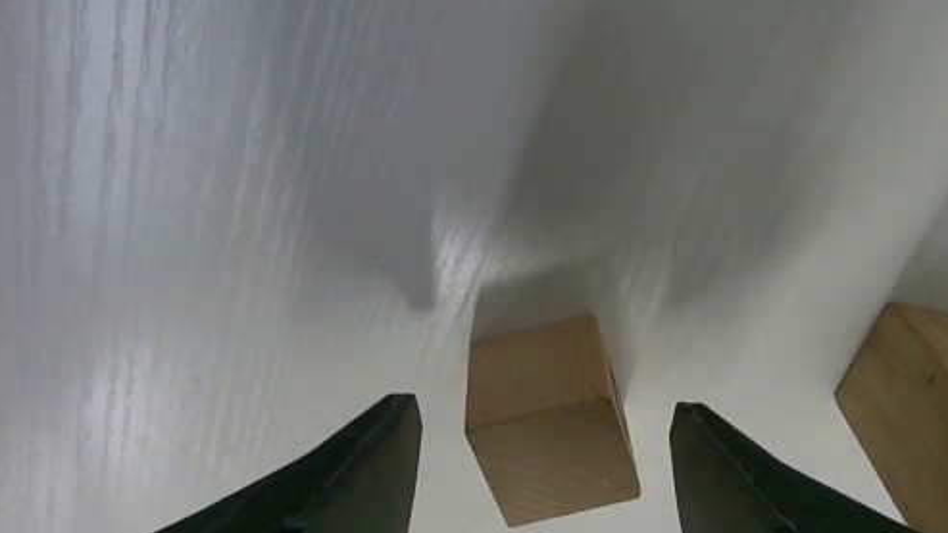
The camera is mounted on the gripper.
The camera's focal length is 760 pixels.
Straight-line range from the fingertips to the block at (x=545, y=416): 0.4 cm.
